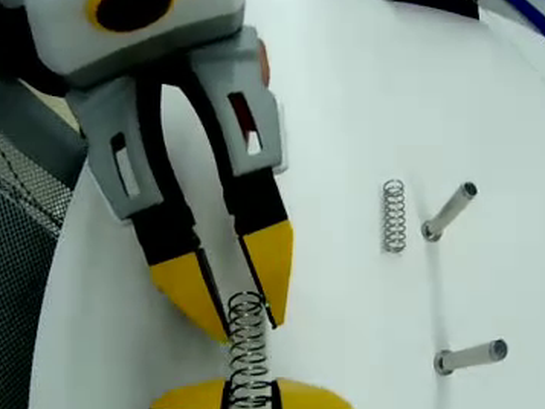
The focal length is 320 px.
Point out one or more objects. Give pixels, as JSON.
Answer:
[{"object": "spring", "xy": [246, 348]}]

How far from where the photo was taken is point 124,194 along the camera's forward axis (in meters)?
0.117

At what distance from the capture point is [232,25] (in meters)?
0.110

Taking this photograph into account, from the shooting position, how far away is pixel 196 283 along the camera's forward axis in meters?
0.123

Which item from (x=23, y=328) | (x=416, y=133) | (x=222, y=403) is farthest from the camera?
(x=416, y=133)

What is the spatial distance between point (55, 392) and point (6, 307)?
0.083 meters

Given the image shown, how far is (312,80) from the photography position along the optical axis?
0.983ft

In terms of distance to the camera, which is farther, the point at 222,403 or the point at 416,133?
the point at 416,133

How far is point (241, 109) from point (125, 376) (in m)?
0.162

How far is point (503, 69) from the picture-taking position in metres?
0.365

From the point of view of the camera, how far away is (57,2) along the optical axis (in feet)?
0.193

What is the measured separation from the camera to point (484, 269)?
201 millimetres

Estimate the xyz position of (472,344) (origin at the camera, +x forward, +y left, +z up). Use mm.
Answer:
(172, -138, -91)

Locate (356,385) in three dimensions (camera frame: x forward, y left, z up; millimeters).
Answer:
(161, -50, -104)

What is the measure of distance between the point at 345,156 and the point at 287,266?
0.477 ft

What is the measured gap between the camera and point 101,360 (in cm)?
16.1

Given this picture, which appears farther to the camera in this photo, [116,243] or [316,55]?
[316,55]

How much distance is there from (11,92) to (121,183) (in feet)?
0.565
